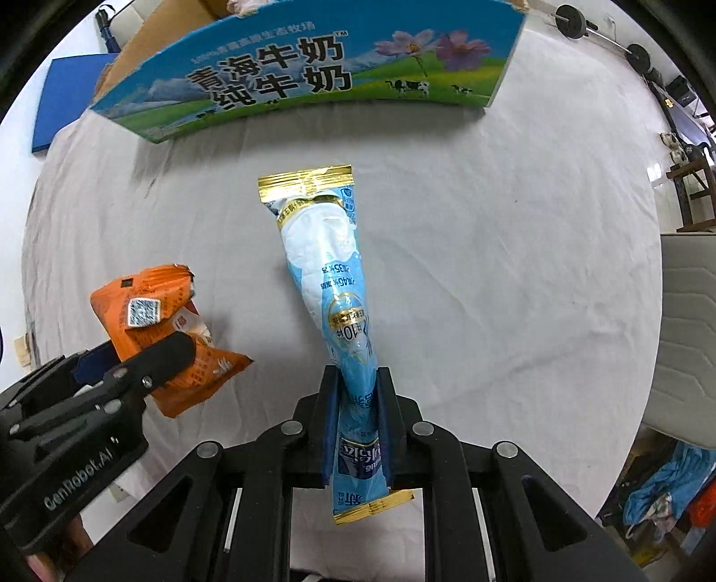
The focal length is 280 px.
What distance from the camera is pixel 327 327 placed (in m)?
0.111

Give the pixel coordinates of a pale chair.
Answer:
(689, 313)

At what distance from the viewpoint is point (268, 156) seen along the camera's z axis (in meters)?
0.197

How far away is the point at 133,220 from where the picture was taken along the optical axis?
21.7cm

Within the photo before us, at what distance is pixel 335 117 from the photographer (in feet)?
0.624

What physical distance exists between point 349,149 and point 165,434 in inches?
12.07

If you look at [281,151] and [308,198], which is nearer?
[308,198]

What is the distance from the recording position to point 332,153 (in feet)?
0.625

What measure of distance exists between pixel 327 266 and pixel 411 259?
8.8 centimetres

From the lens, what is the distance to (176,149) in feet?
0.688

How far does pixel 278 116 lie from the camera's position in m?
0.195

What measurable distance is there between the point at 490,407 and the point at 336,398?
0.135 meters

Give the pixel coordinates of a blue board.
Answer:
[67, 107]

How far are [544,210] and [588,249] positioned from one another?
0.053m

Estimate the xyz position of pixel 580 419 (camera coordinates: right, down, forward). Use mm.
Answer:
(194, 101, 165)

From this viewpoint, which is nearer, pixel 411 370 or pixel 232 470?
pixel 232 470

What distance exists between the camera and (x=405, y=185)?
7.24 inches

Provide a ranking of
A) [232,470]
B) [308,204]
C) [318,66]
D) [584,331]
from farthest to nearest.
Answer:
1. [584,331]
2. [318,66]
3. [308,204]
4. [232,470]

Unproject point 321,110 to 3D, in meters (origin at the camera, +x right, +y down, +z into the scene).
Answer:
(-0.029, -0.163, 0.191)
